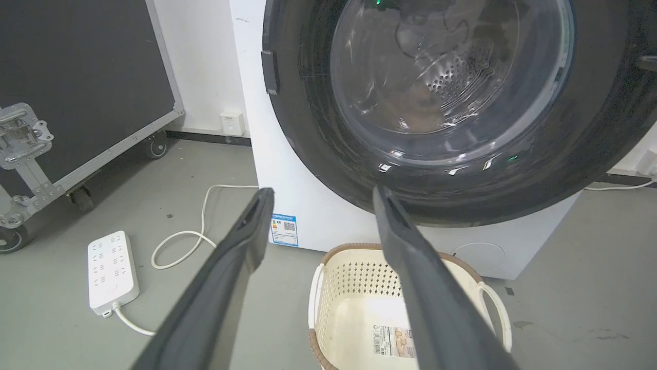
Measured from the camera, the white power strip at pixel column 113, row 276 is 0.590 m away.
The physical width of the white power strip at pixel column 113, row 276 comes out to 0.111 m.
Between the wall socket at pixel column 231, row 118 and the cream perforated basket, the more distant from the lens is the wall socket.
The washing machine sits 0.401 m from the camera.
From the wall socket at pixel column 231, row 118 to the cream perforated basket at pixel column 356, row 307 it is 0.922 m.
